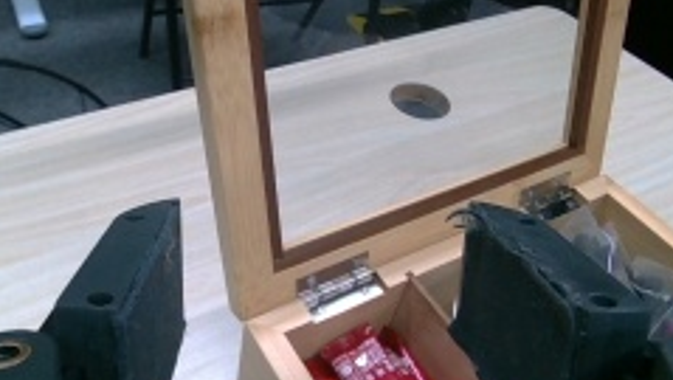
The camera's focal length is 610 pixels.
Input: Could you tell me how far apart the spot at column 119, row 23 and the spot at column 494, row 80 really are?
A. 62.3 inches
B. 11.4 inches
C. 20.1 inches
D. 35.4 inches
Output: A. 62.3 inches
Input: Depth of the spot at column 378, row 342 from the viewer?
A. 7.1 inches
B. 4.3 inches
C. 18.7 inches
D. 11.5 inches
Output: D. 11.5 inches
Input: Tell which is farther away: the spot at column 494, row 80 or the spot at column 119, row 23.
A. the spot at column 494, row 80
B. the spot at column 119, row 23
Output: B. the spot at column 119, row 23
Input: Depth to the spot at column 604, row 190, please.
A. 30.0 inches
B. 20.3 inches
C. 13.8 inches
Output: C. 13.8 inches
Input: 5 inches: is the spot at column 333, row 296 farther than that from the camera?
A. No
B. Yes
Output: B. Yes
Input: What is the true 3D distance from the spot at column 570, row 235 to the spot at column 378, row 342?
A. 4.3 inches
B. 7.6 inches
C. 13.3 inches
Output: A. 4.3 inches
